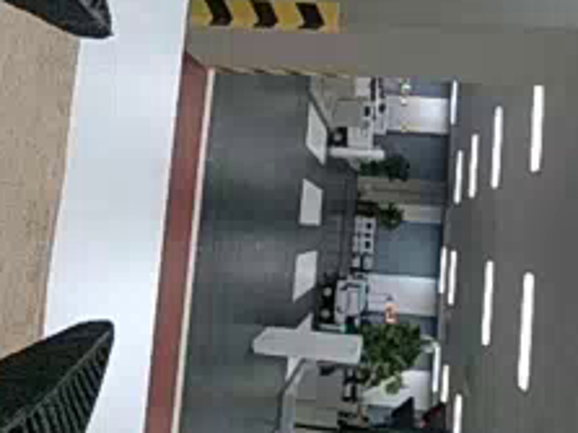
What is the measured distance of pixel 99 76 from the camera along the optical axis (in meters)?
0.48

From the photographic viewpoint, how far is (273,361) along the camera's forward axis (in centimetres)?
584.0

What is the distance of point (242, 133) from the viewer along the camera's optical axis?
402.7 cm

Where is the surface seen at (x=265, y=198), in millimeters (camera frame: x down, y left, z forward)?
(-166, 192, 4946)

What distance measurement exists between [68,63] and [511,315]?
24.102 ft

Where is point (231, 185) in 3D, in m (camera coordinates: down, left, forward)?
(-0.220, 0.382, 3.904)

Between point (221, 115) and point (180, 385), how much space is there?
1.60 m

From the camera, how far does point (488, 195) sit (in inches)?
358.65

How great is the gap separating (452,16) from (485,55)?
38.7cm

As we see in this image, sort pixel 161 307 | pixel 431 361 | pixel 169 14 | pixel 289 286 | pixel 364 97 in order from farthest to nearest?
pixel 431 361 → pixel 364 97 → pixel 289 286 → pixel 161 307 → pixel 169 14

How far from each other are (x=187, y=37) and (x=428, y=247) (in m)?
10.12

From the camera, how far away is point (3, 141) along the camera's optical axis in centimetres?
38.1

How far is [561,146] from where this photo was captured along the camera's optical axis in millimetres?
5339

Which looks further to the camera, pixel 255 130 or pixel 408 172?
pixel 408 172

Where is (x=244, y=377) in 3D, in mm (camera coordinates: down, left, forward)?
(1286, 342, 4678)

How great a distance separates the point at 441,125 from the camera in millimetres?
12124

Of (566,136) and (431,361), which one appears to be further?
(431,361)

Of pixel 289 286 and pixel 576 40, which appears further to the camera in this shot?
pixel 289 286

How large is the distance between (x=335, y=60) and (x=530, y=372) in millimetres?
4775

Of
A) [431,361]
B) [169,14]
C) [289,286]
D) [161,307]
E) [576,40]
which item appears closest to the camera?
[169,14]

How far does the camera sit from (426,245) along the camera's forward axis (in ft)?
39.17

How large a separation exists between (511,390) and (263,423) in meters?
3.16

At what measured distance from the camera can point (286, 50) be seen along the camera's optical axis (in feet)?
8.50
